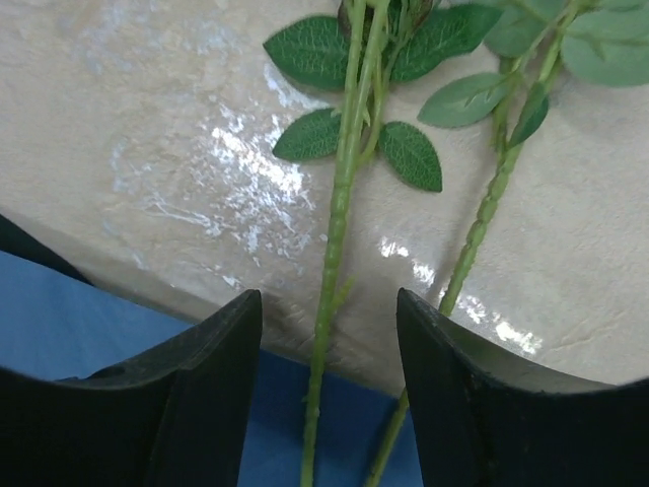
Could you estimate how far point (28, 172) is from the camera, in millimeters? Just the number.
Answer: 158
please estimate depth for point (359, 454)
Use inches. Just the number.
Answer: 6.0
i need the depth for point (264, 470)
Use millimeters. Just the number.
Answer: 155
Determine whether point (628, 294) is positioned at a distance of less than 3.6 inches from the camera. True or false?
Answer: false
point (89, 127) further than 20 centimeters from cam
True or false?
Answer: false
